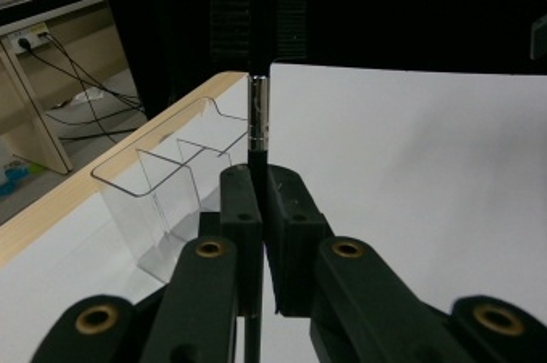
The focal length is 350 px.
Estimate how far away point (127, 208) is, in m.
0.234
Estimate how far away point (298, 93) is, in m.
0.520
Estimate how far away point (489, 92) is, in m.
0.432
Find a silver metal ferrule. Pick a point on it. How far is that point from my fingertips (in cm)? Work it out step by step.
Where the fingertips would meet: pixel (258, 193), depth ≈ 11.4 cm
Silver metal ferrule: pixel (258, 81), depth ≈ 9.7 cm
Forward = object depth − fingertip depth = 9.7 − 11.4 = -1.7 cm
Right of the fingertips ≈ -0.1 cm
Down from the fingertips ≈ -3.2 cm
Total distance = √(forward² + right² + down²) = √((-1.7)² + (-0.1)² + (-3.2)²) = 3.6 cm
